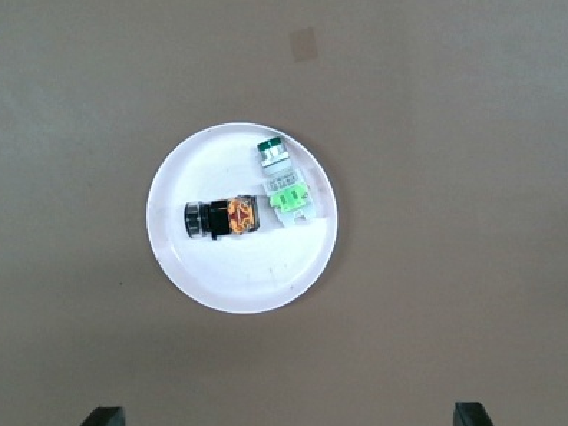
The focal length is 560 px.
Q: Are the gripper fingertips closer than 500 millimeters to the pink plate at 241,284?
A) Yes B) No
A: A
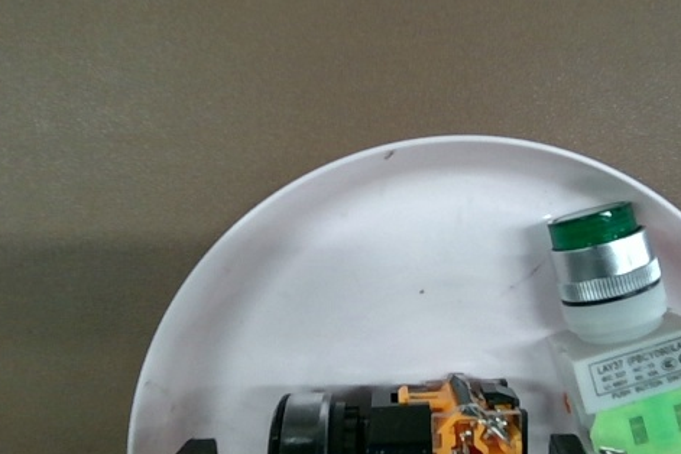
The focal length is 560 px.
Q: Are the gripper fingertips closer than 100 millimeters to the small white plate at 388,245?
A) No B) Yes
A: B
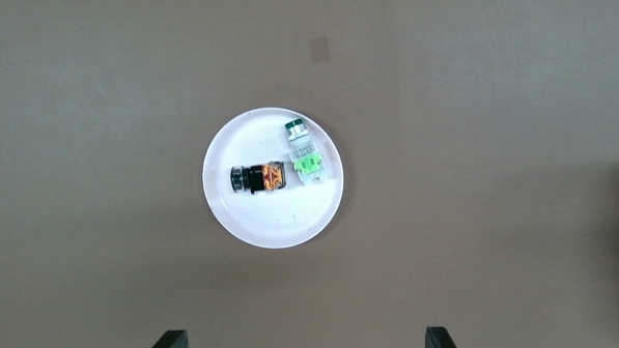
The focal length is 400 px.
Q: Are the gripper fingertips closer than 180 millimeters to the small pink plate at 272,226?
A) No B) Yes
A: A
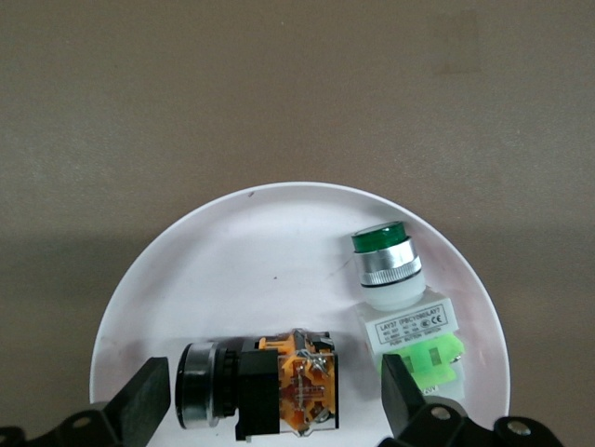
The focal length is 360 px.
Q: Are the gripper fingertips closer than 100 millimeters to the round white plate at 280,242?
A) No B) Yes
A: B
